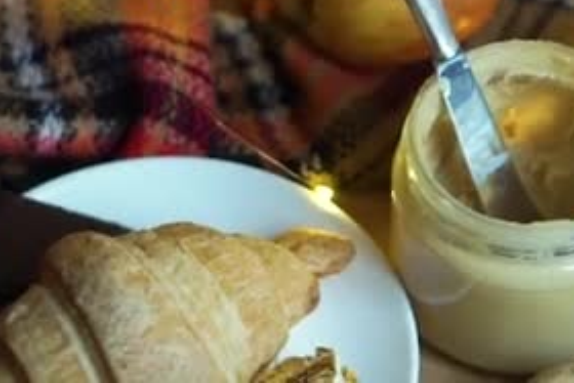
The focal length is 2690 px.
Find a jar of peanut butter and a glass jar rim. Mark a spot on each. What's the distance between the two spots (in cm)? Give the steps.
Jar of peanut butter: pixel (572, 197), depth ≈ 86.5 cm
Glass jar rim: pixel (542, 230), depth ≈ 79.9 cm
Gap in the image plane ≈ 1.2 cm
Depth gap = 86.5 − 79.9 = 6.6 cm
Distance = √(gap in the image plane² + depth gap²) = √(1.2² + 6.6²) = 6.7 cm
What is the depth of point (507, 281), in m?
0.81
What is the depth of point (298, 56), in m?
0.92
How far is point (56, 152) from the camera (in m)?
0.89
